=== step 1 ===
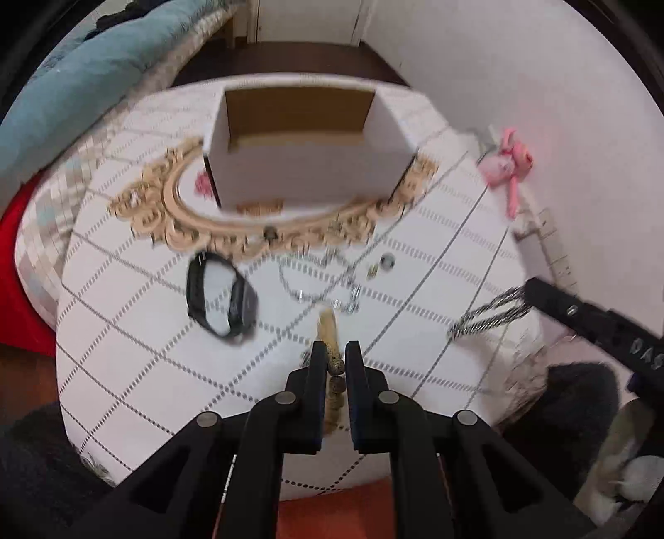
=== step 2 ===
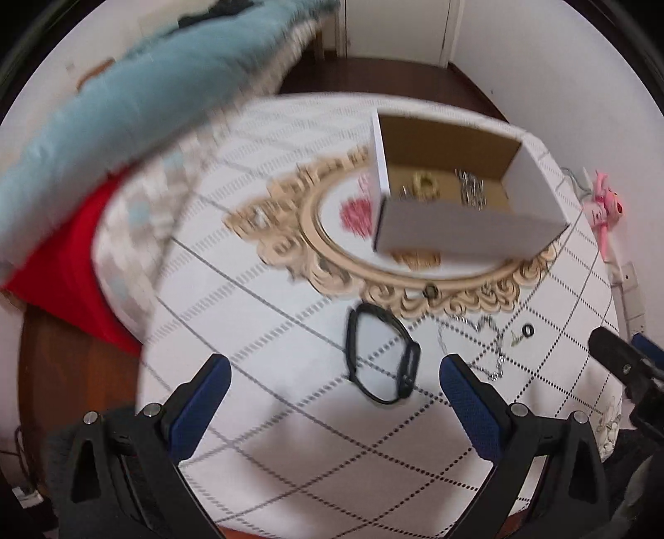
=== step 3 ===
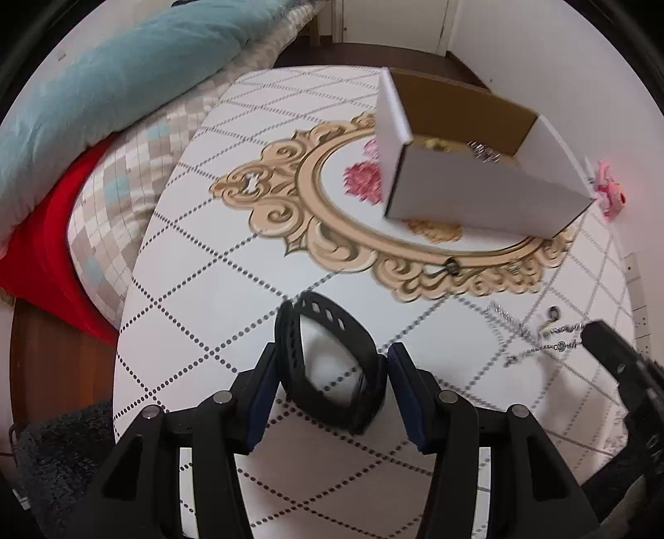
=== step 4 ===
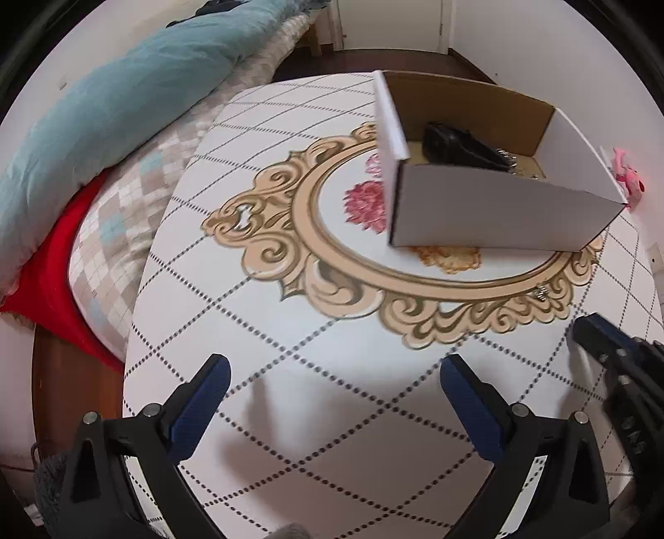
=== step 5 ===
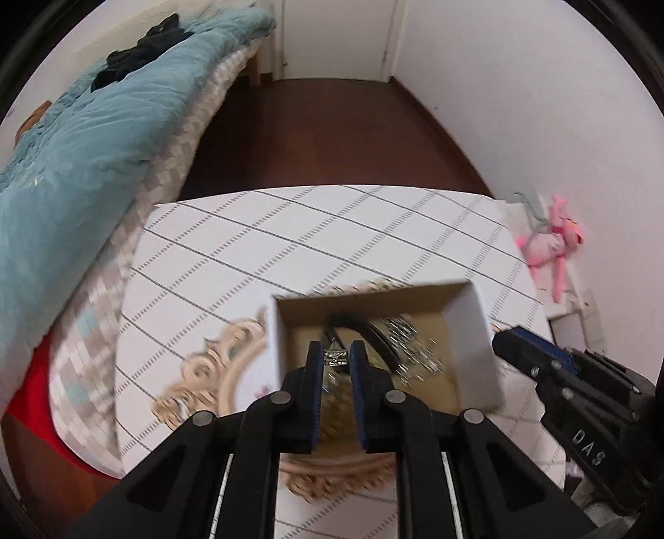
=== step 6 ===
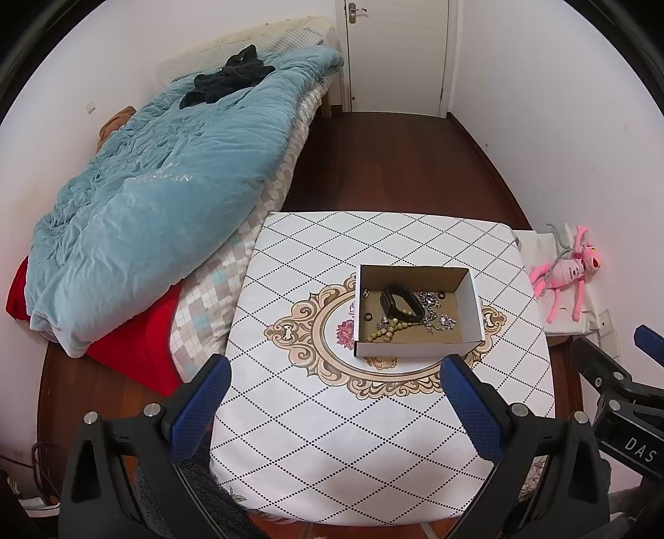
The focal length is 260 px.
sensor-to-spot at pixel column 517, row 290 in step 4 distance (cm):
14
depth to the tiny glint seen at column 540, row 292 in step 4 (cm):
13
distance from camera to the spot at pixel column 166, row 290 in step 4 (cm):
16
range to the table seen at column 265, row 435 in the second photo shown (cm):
16
